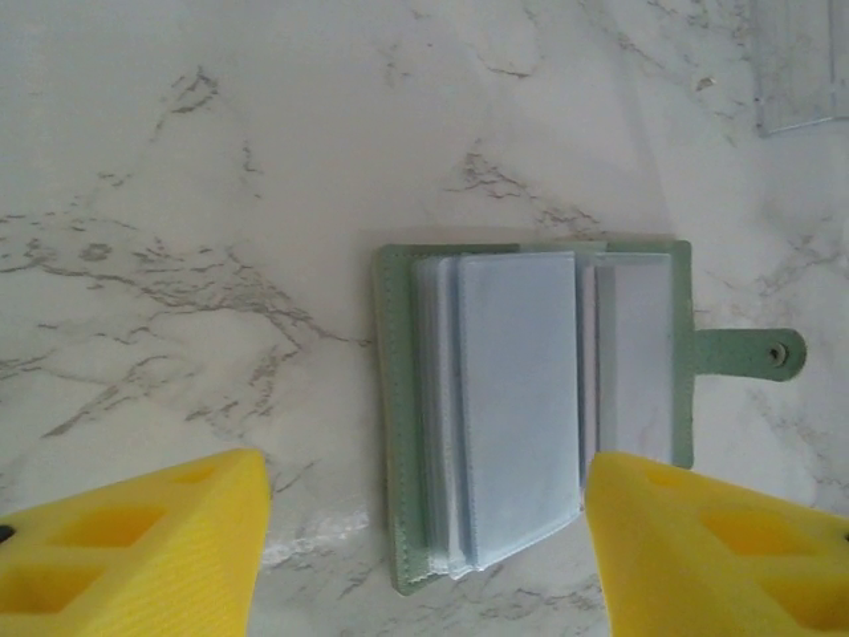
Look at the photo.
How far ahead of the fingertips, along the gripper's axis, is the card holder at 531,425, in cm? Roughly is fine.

6 centimetres

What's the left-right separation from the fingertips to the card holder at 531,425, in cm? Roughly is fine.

right 3 centimetres

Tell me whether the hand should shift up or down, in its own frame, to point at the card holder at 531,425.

down

